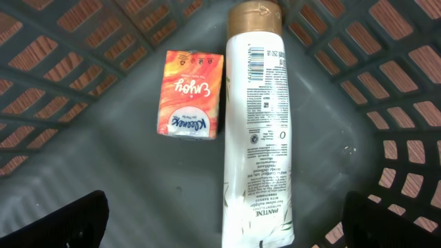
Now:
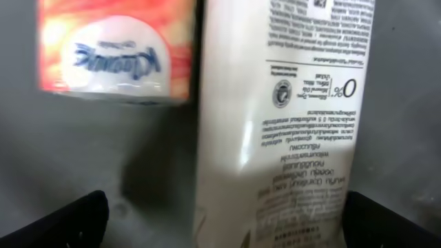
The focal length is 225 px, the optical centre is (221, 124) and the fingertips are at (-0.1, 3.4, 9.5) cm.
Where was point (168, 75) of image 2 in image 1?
[208, 129]
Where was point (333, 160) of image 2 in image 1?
[279, 164]
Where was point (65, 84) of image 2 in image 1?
[168, 131]
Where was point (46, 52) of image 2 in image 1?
[161, 119]
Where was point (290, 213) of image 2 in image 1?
[262, 186]
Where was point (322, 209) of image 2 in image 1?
[277, 185]
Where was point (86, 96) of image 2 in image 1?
[175, 136]
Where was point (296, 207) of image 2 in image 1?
[265, 183]
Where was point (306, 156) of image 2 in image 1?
[267, 162]
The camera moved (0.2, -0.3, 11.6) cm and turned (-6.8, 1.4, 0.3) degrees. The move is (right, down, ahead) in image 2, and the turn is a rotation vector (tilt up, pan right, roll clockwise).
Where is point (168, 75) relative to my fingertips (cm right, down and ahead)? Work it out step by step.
In image 1: (208, 129)
Lens distortion: small
Corrected for the turn = (208, 129) rotated by (6.8, -1.4, -0.3) degrees = (202, 102)
Shift in x = 202 - 168 = 34 px
Pixels from centre = 202 - 221 = -19 px
Depth = (focal length * move right - pixels from centre * move ahead) / shift = (225 * 0.2 - (-19) * 11.6) / 34 = (45 - (-220.4)) / 34 = 265.4 / 34 = 7.8 cm
Right of the camera = (x - centre x) * depth / focal length = (168 - 221) * 7.8 / 225 = -1.8 cm
Down from the camera = (y - centre y) * depth / focal length = (75 - 124) * 7.8 / 225 = -1.7 cm
From the fingertips = (right, down, depth) - fingertips = (-1.8, -1.7, 7.8) - (-0.1, 3.4, 9.5) = (-1.7, -5.1, -1.7) cm
Is that point where the fingertips would close? no
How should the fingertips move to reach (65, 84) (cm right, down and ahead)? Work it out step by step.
In image 1: (168, 131)
Lens distortion: small
Corrected for the turn = (168, 131) rotated by (6.8, -1.4, -0.3) degrees = (162, 104)
Shift in x = 162 - 65 = 97 px
Pixels from centre = 162 - 221 = -59 px
Depth = (focal length * move right - pixels from centre * move ahead) / shift = (225 * 0.2 - (-59) * 11.6) / 97 = (45 - (-684.4)) / 97 = 729.4 / 97 = 7.5 cm
Right of the camera = (x - centre x) * depth / focal length = (65 - 221) * 7.5 / 225 = -5.2 cm
Down from the camera = (y - centre y) * depth / focal length = (84 - 124) * 7.5 / 225 = -1.3 cm
From the fingertips = (right, down, depth) - fingertips = (-5.2, -1.3, 7.5) - (-0.1, 3.4, 9.5) = (-5.1, -4.7, -2.0) cm
Is that point where the fingertips would close? no
